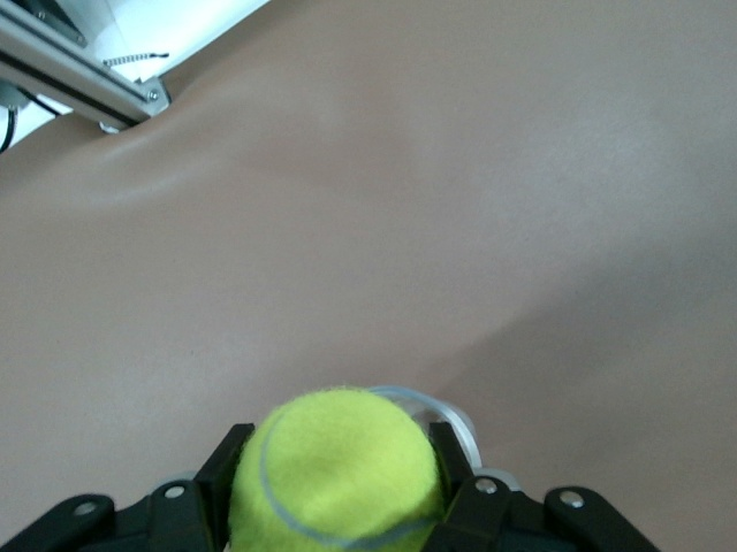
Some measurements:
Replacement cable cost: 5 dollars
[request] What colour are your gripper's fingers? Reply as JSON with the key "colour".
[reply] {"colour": "black"}
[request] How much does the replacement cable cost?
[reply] 5 dollars
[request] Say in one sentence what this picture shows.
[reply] The picture shows a tennis ball between my black gripper fingers, above a mostly bare beige-brown surface.
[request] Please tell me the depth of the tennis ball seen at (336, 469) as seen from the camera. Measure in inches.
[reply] 4.5 inches.
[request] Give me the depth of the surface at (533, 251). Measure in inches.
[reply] 15.8 inches.
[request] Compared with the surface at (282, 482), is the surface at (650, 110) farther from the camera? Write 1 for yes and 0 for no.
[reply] 1
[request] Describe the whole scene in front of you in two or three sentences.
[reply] A yellow-green tennis ball sits between my two black gripper fingers at the bottom of the view, with a clear, rounded object partly hidden behind it. Most of the scene is a plain, slightly wavy beige-brown surface. In the top left corner there is a metal bar, with some dark cables and a white area beyond the surface.
